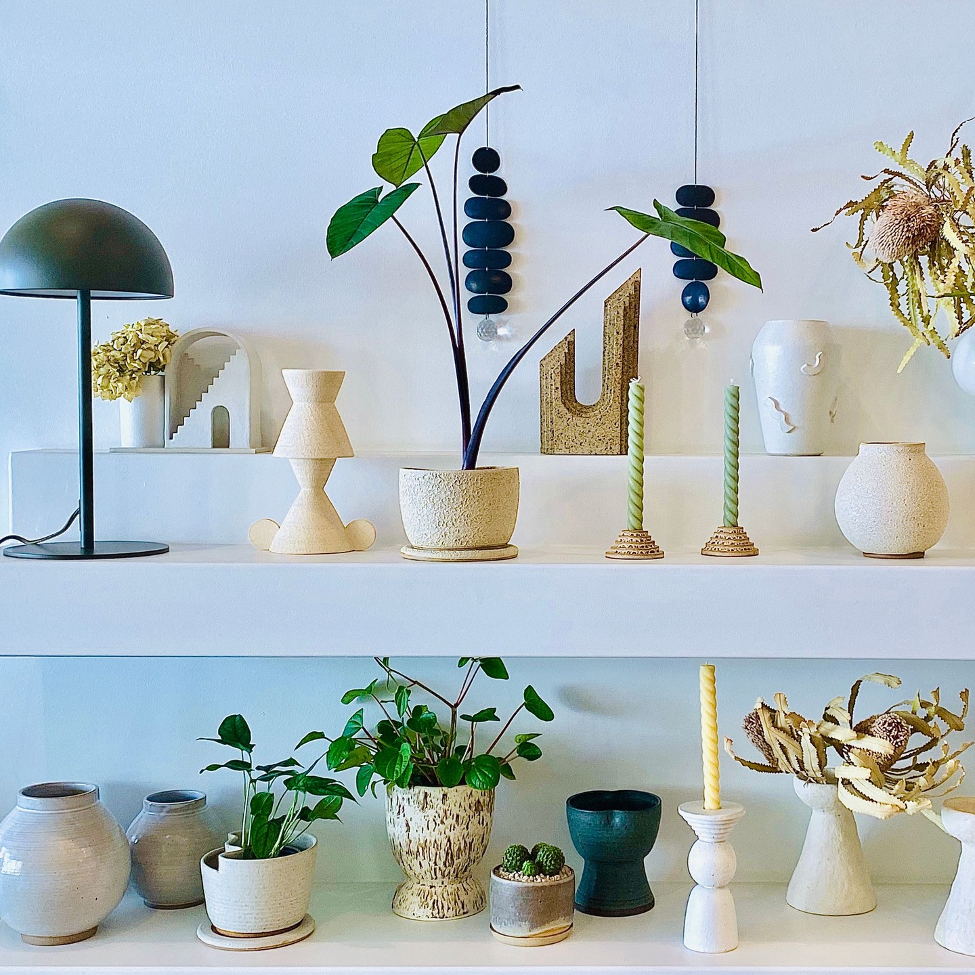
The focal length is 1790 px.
Not the length, the width: how wide is the small white planter at pixel <795, 385>? Report lengths in metres. Round it. -> ~0.1 m
Before I pick it up, is the green twisted taper candle at pixel <636, 451> wider than 0.05 m? Return a boolean. -> False
Tell me if the speckled cream planter at pixel <439, 849> is wider than 0.071 m. Return a boolean. -> True
